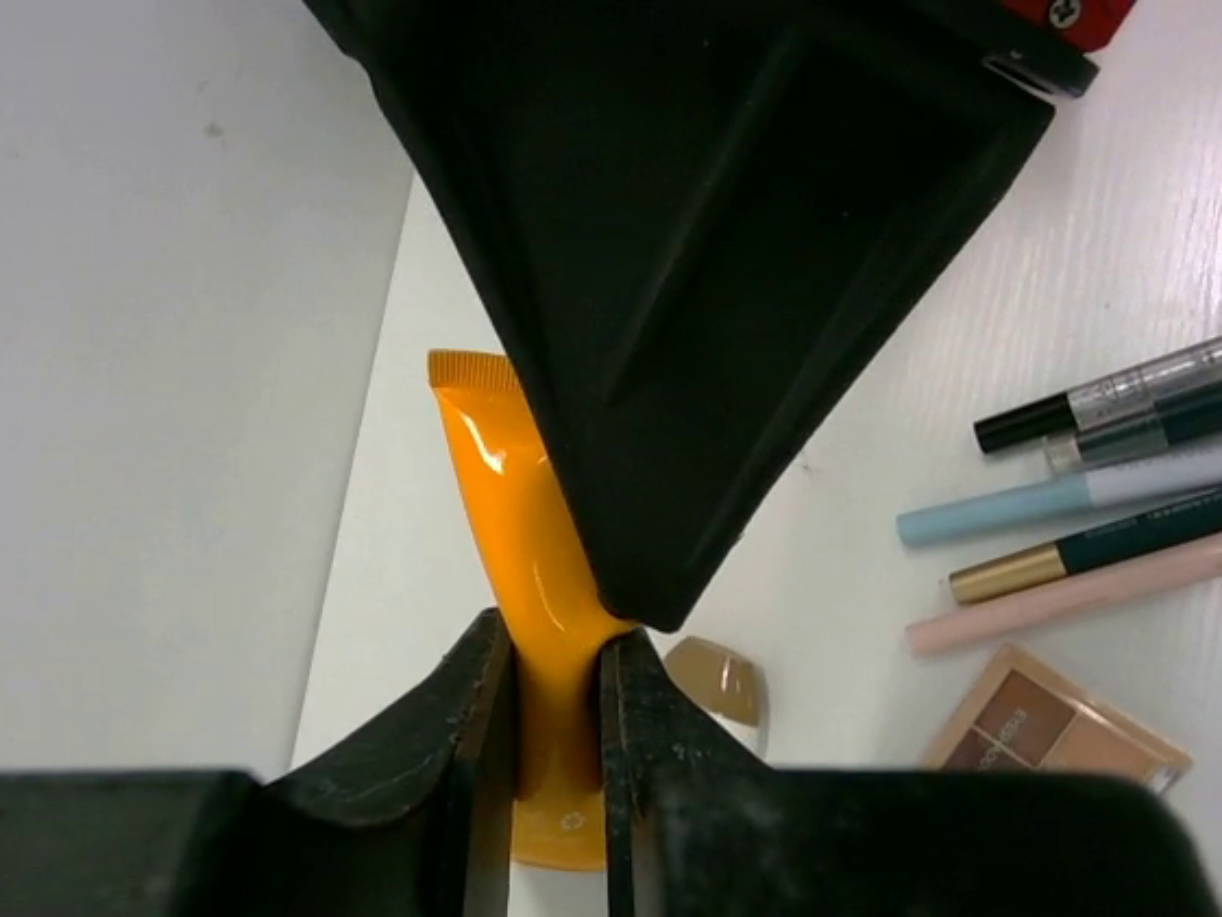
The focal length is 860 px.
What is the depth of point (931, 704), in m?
0.333
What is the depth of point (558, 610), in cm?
12.5
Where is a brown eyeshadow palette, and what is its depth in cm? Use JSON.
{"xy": [1044, 730], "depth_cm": 30.4}
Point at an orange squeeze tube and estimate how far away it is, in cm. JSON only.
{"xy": [510, 512], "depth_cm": 12.3}
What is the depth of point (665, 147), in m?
0.088
